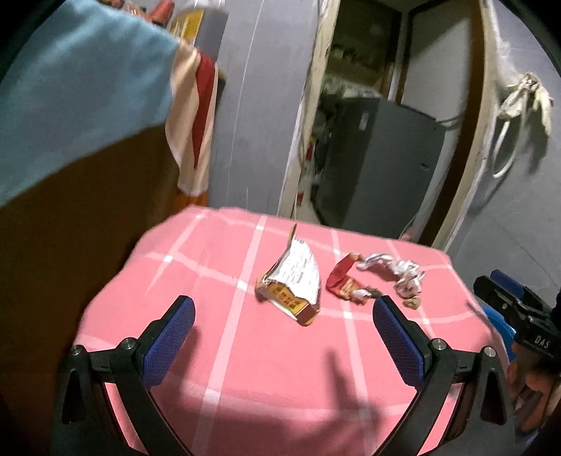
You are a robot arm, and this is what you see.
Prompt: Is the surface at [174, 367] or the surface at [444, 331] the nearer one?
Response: surface at [174, 367]

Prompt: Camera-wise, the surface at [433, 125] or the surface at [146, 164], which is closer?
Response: surface at [146, 164]

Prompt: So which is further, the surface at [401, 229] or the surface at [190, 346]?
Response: surface at [401, 229]

